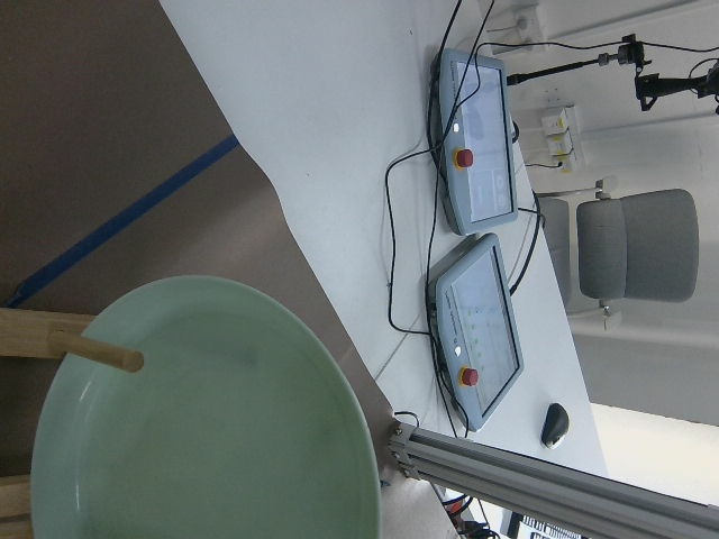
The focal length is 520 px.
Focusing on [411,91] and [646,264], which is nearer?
[411,91]

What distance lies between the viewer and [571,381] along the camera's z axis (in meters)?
1.364

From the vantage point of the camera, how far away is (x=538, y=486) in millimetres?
479

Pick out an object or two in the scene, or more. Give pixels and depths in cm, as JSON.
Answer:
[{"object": "aluminium post", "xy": [538, 495], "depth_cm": 48.4}]

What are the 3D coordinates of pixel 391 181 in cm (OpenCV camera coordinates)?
(4.7, -13.3, 76.6)

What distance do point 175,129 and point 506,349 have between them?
776 mm

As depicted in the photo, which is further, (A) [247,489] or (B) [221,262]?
(B) [221,262]

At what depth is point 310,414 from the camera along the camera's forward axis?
0.766 ft

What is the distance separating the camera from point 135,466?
10.28 inches

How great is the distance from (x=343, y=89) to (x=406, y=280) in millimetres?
293

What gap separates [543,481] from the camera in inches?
19.10

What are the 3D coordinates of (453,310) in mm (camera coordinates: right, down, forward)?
(153, 63, 853)

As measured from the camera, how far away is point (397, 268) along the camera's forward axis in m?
0.783

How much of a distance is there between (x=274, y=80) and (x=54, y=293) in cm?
36.6

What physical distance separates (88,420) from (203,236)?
190mm

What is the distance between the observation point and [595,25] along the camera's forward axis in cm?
199.7

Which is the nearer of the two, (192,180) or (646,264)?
(192,180)

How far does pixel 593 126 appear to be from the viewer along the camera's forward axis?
2.259 m
